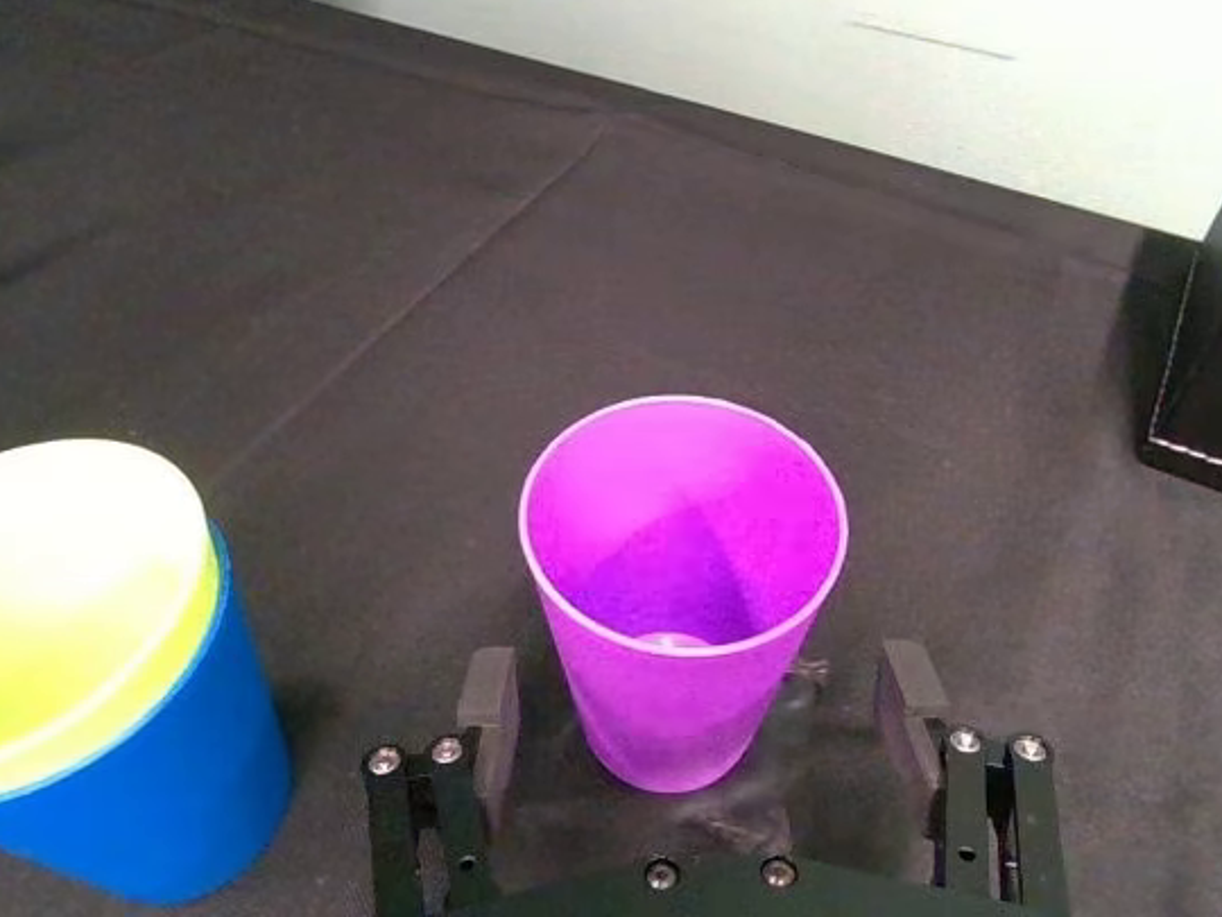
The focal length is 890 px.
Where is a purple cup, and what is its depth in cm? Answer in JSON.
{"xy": [684, 526], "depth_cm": 21.7}
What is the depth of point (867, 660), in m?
0.242
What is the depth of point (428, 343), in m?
0.331
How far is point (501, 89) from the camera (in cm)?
47.4
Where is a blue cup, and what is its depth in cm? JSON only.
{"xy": [157, 820], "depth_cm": 16.2}
